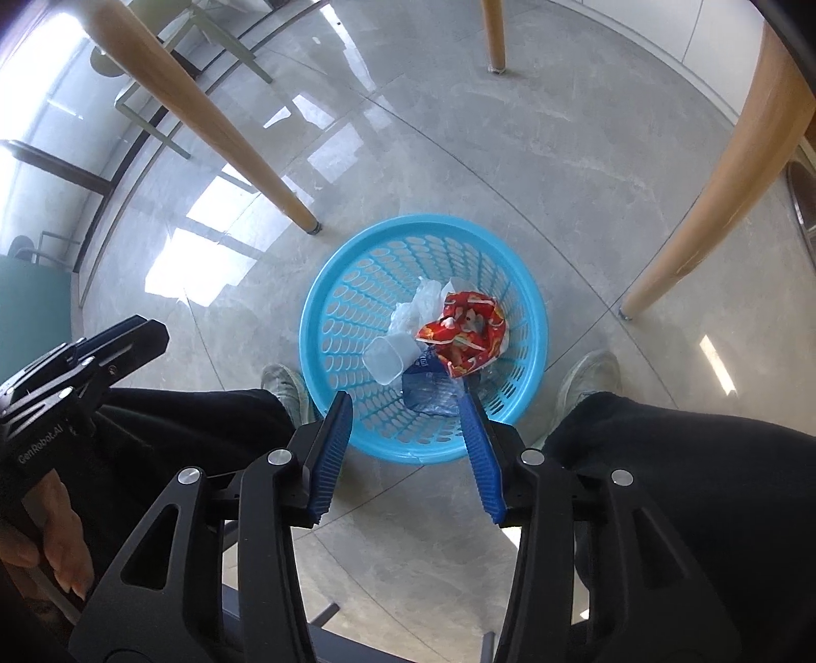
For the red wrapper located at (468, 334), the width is 10.2 cm.
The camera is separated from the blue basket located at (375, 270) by 39.9 cm.
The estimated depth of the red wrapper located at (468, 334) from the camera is 36.8 cm.
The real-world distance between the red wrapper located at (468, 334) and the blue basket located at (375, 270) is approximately 14.3 cm.
